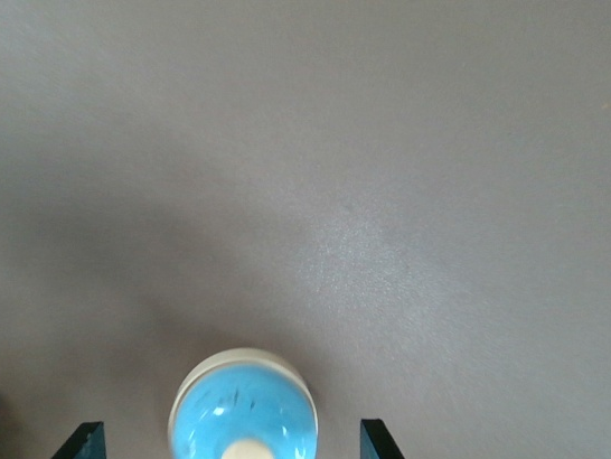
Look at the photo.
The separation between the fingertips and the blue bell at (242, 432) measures 0.7 centimeters.
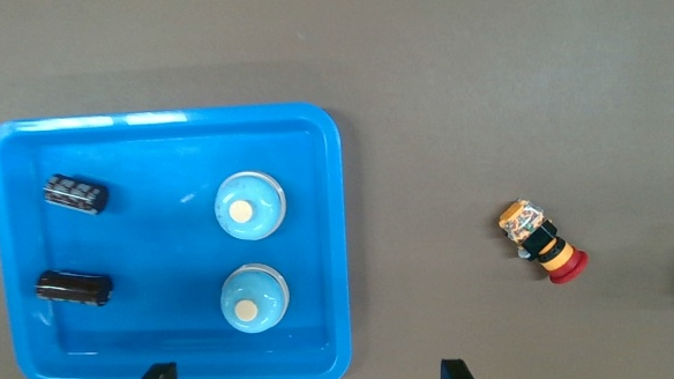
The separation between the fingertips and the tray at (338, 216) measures 23.6 centimeters.
